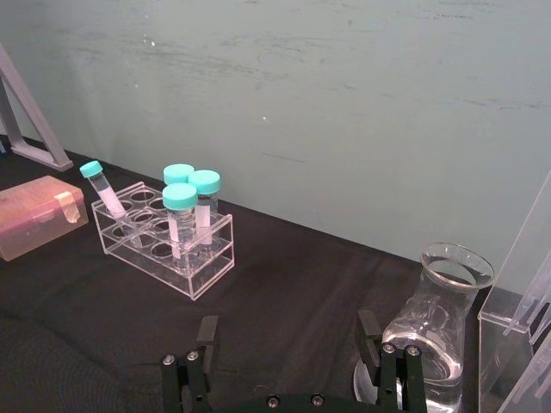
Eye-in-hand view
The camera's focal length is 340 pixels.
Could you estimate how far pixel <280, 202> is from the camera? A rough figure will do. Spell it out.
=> eighty-eight centimetres
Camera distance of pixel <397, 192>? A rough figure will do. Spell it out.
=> seventy-one centimetres
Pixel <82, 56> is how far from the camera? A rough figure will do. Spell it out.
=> ninety-seven centimetres
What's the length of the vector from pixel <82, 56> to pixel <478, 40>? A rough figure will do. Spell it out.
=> ninety-nine centimetres
